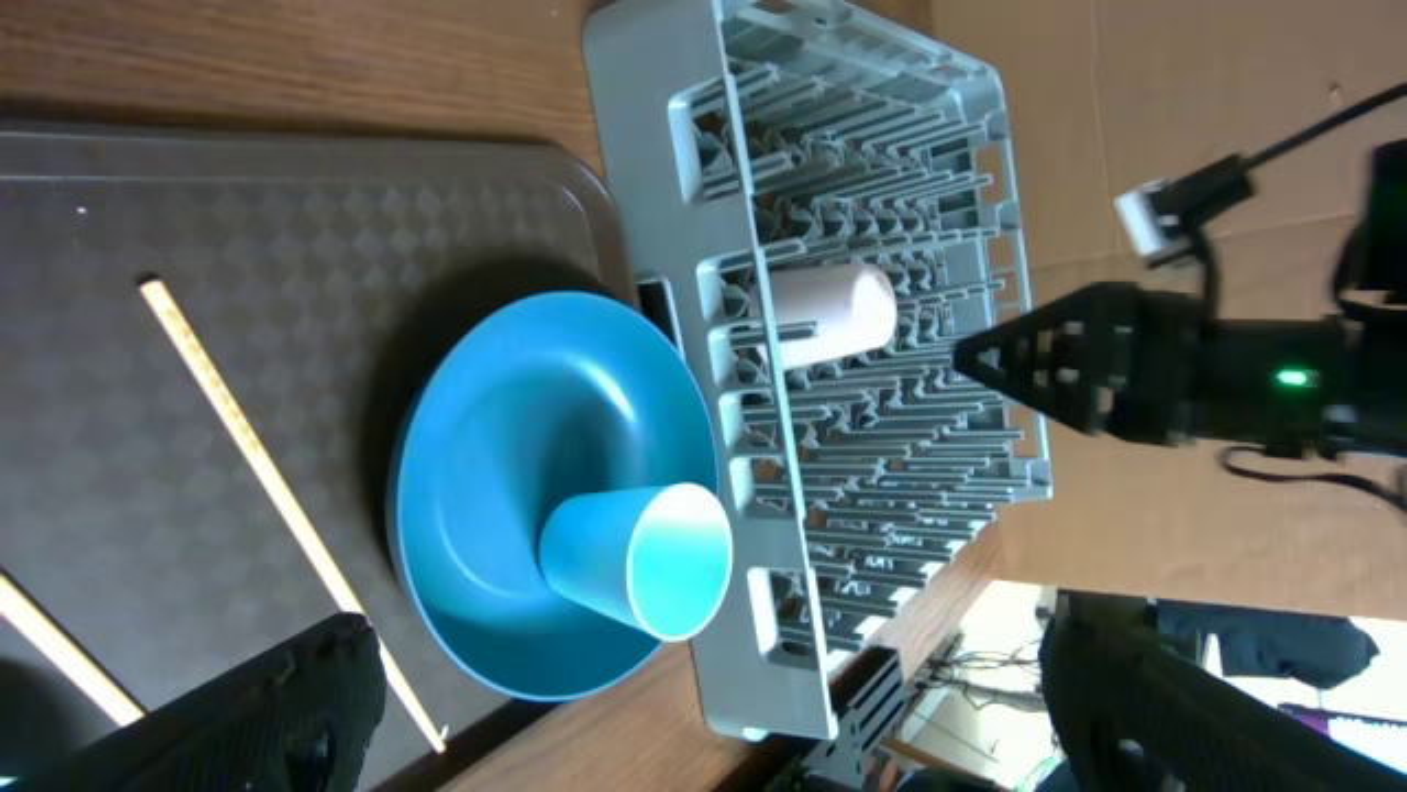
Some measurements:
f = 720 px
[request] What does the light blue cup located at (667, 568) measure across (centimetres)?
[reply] About 6.4 cm across.
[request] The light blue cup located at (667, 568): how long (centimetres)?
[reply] It measures roughly 10.0 cm.
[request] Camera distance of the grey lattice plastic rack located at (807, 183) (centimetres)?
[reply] It's 59.8 cm away.
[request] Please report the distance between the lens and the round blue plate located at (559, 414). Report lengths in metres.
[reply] About 0.402 m from the camera.
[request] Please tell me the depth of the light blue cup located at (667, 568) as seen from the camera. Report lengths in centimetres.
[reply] Maybe 38.1 cm.
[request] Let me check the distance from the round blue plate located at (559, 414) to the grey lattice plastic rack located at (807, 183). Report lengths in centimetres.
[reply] Somewhere around 31.8 cm.
